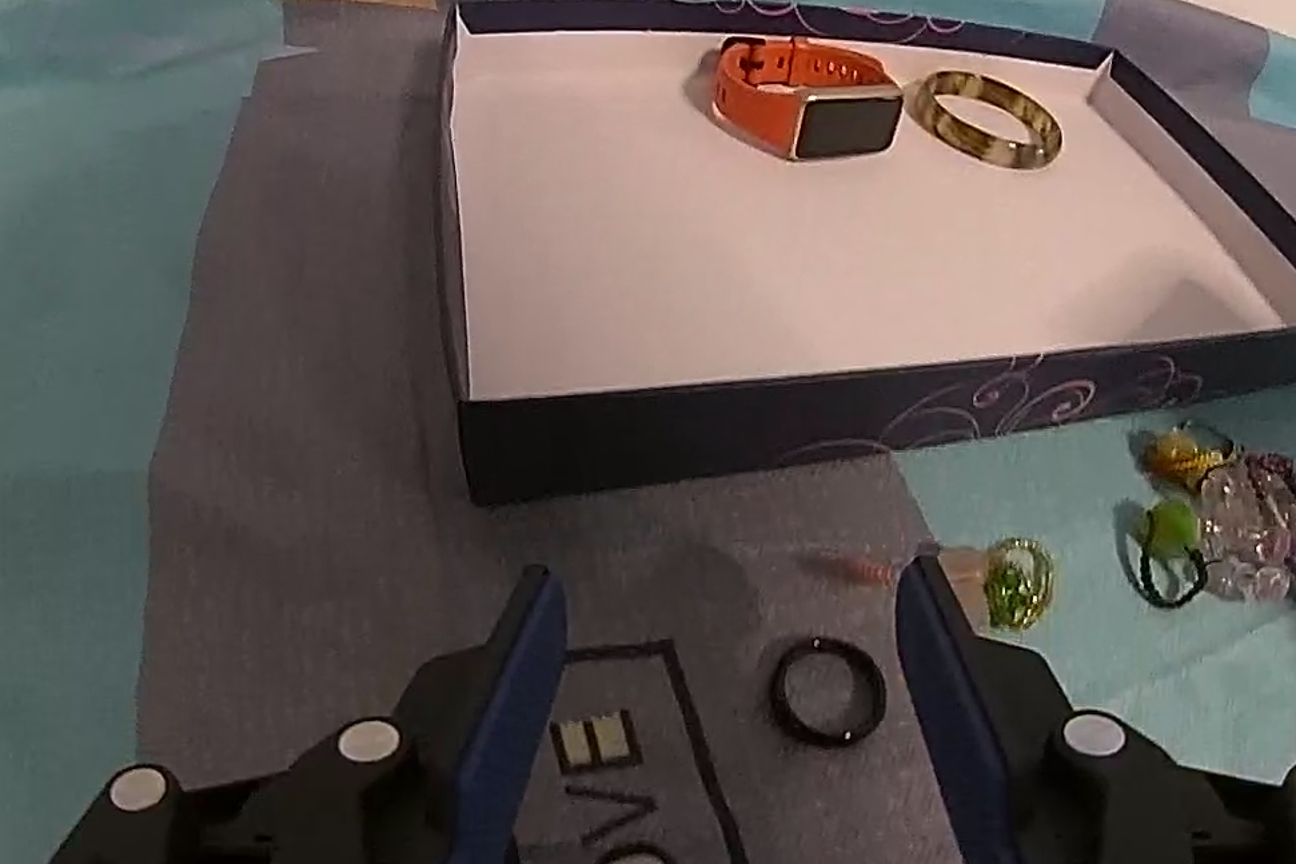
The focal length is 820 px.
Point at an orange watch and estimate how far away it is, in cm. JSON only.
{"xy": [808, 102], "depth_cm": 24.7}
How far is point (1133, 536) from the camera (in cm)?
18.4
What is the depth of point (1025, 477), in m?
0.192
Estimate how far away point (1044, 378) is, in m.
0.182
